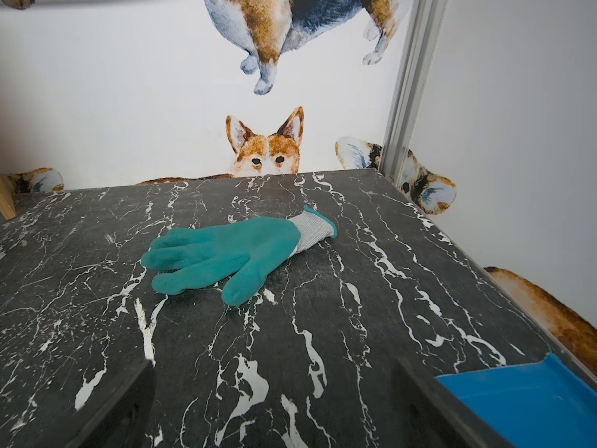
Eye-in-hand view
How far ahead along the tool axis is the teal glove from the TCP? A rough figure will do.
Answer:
7 inches.
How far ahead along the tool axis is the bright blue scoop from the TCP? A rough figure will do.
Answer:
2 inches.
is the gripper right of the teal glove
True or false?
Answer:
True.
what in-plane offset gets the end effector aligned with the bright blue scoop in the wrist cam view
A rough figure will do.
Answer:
7 inches right and 4 inches down.
